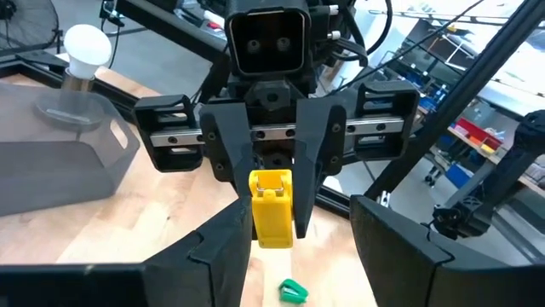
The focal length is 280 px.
To center the stapler on the gripper's axis, what sideways and vertical motion is required? Answer in a sentence. Move 1.1 cm left and 0.2 cm down.
What's the depth of the stapler in this frame? Tell me briefly. Somewhere near 11.0 cm.
